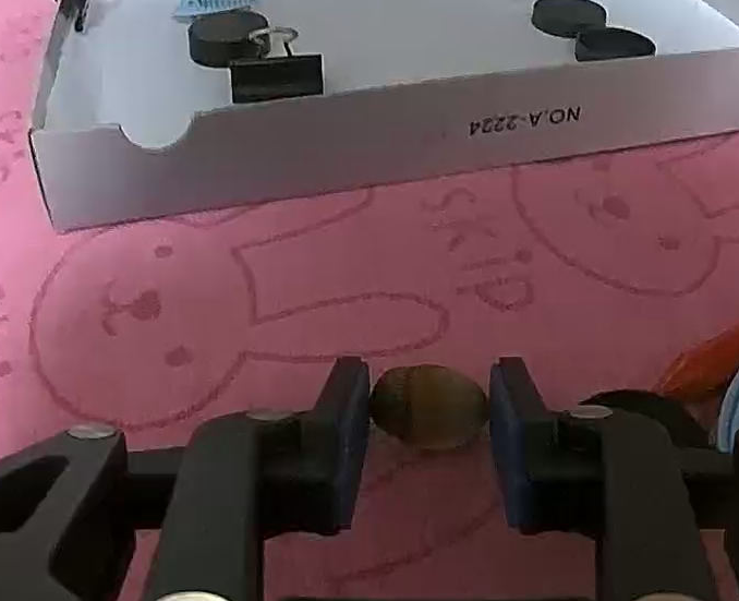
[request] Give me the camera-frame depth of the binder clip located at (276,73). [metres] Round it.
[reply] Maybe 0.28 metres.
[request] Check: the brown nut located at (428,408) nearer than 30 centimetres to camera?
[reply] yes
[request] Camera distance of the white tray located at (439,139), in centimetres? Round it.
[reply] That's 24 centimetres.
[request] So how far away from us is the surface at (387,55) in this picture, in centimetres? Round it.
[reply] About 32 centimetres from the camera.
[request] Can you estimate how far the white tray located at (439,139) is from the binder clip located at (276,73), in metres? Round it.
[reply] The distance is about 0.07 metres.
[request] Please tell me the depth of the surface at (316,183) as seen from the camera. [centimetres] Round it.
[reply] Somewhere near 24 centimetres.
